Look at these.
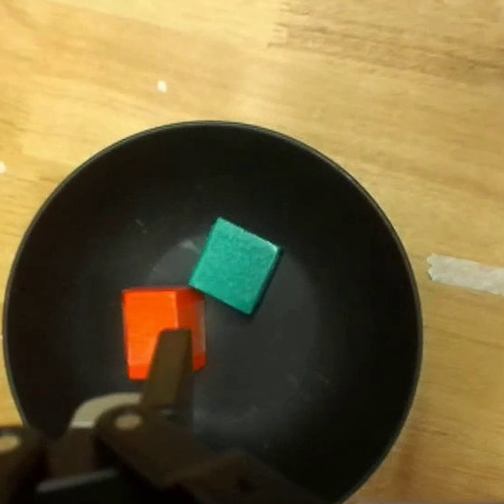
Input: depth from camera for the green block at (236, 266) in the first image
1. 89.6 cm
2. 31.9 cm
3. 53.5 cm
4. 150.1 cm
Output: 2
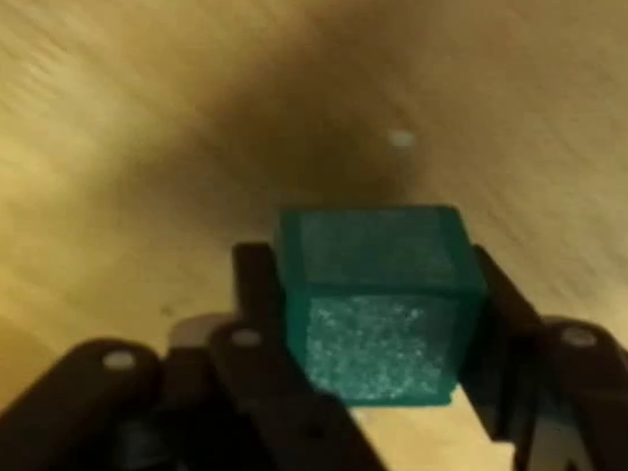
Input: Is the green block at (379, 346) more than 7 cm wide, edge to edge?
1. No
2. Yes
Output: 1
